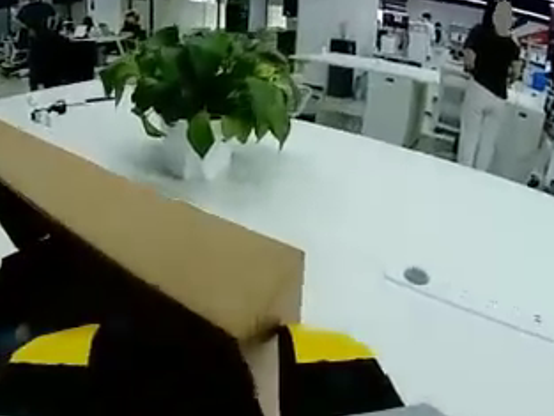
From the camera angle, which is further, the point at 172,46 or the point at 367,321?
the point at 172,46

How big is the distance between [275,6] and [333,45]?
4.246 feet

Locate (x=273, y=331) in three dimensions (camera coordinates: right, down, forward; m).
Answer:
(0.000, 0.040, 0.118)

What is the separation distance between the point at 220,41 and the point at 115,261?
0.531 metres

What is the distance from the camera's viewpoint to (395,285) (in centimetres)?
49.4

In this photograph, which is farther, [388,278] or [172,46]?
[172,46]

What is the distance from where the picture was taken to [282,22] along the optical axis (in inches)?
216.90

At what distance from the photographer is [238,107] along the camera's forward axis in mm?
626

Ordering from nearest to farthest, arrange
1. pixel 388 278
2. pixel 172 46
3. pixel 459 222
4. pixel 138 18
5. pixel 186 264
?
pixel 186 264
pixel 388 278
pixel 172 46
pixel 459 222
pixel 138 18

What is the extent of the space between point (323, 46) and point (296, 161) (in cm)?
499.8

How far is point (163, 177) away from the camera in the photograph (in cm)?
71.7

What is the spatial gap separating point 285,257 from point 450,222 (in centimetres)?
63.3

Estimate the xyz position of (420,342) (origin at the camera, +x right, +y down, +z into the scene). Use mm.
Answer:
(176, 159, 402)

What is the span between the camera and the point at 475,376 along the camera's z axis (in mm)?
354

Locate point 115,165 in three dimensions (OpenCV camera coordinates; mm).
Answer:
(-341, -88, 740)

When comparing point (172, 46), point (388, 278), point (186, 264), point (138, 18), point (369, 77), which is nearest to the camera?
point (186, 264)

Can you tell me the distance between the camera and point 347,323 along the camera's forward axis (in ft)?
1.398

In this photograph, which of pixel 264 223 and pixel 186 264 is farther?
pixel 264 223

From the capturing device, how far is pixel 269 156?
34.28 inches

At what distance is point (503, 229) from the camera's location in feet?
2.147

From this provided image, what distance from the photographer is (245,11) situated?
5349mm

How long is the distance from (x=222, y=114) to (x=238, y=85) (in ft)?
0.186

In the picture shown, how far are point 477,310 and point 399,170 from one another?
478 millimetres
